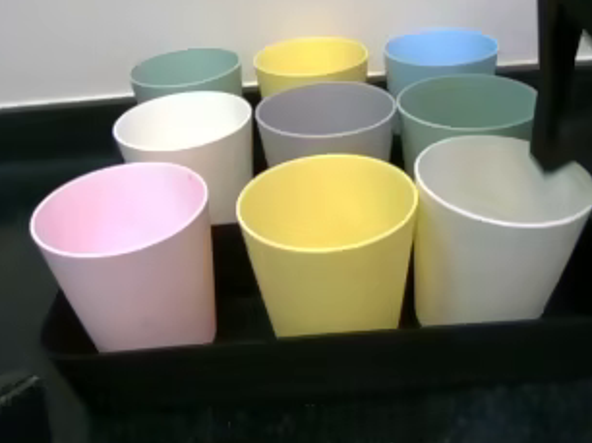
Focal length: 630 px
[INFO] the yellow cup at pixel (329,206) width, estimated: 6.2cm
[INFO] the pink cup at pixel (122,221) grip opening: 6.3cm
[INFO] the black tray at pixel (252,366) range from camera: 26.1cm
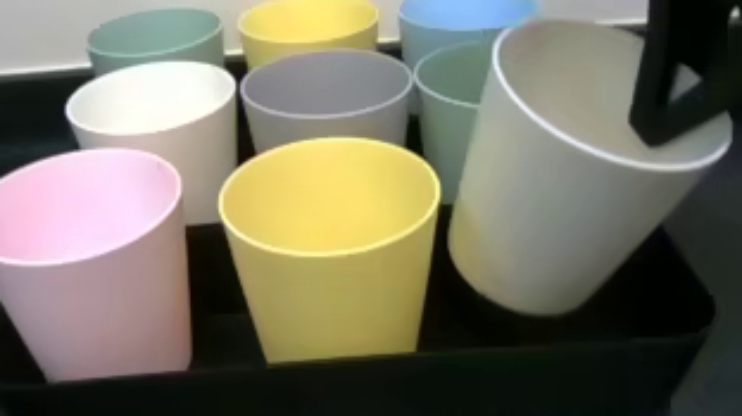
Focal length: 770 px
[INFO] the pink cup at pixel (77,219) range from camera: 28.0cm
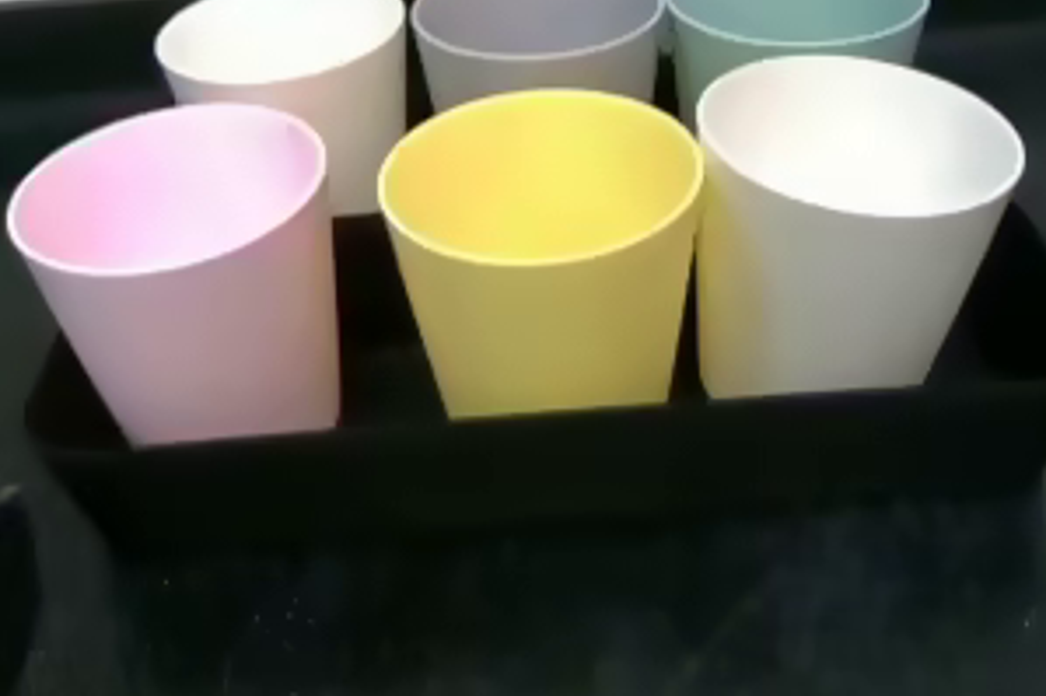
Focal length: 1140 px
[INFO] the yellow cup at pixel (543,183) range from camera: 28.6cm
